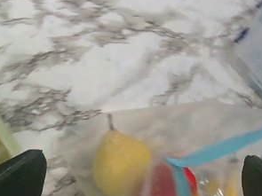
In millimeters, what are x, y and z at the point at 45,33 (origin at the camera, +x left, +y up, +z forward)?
(110, 84, 468)

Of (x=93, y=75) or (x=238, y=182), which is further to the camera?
(x=238, y=182)

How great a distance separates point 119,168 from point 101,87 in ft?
0.454

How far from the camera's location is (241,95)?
23.91 inches

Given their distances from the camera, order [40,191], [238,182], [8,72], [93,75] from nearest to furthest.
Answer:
[40,191], [8,72], [93,75], [238,182]

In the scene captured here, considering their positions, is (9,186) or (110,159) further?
(110,159)

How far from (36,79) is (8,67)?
0.034 metres

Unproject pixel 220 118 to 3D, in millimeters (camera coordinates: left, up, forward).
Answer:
(-147, -34, 560)

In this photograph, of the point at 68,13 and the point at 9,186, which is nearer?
the point at 9,186

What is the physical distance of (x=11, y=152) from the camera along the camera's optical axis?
0.320 metres

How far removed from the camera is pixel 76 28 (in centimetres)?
49.2

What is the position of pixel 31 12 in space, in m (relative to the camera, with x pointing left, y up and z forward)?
(0.128, 0.110, 0.468)

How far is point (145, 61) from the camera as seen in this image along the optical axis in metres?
0.530

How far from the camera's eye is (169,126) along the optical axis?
0.515 m

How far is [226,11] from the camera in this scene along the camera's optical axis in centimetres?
65.7

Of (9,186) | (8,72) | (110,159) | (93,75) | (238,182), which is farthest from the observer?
(238,182)

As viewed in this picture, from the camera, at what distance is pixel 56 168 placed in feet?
1.374

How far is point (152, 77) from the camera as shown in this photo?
528mm

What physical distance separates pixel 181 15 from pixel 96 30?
0.168 m

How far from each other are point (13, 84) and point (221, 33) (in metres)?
0.381

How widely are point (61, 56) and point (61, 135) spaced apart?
0.350 feet

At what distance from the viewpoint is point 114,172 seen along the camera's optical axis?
0.382 meters

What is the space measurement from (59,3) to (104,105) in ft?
0.508
